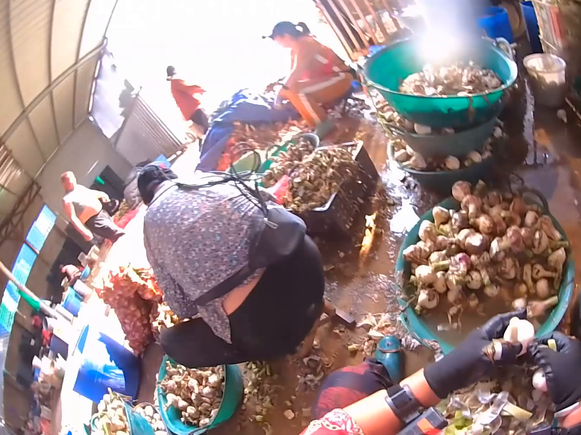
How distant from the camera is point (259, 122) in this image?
7.983 feet

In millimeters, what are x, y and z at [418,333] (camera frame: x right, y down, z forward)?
(305, 288, 548)

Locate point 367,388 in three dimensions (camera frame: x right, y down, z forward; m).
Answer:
(0.112, 0.274, 0.342)

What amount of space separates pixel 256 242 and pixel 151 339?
154.6 centimetres

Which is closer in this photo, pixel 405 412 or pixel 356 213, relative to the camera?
pixel 405 412

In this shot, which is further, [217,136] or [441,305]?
[217,136]

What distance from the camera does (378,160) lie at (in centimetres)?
135.2

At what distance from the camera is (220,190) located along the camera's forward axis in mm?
722

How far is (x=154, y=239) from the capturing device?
69.5 centimetres

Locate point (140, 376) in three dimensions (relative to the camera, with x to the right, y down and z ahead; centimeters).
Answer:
(-112.8, 110.4, 141.0)

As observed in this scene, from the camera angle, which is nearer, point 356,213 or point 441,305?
point 441,305

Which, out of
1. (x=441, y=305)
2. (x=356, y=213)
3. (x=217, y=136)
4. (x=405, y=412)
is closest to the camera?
(x=405, y=412)

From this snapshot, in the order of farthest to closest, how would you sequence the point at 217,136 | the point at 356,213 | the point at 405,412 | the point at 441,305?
the point at 217,136 → the point at 356,213 → the point at 441,305 → the point at 405,412

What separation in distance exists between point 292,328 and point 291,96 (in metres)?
1.524

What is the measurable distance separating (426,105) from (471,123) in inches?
6.80

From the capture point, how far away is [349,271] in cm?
102.0

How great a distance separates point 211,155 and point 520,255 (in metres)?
2.456

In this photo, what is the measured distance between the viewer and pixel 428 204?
988 mm

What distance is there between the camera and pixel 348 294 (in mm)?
953

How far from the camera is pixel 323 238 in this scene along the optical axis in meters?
1.195

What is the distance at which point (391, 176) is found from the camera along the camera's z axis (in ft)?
3.895

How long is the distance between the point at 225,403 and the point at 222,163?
2.029 m

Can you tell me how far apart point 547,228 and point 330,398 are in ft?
2.161
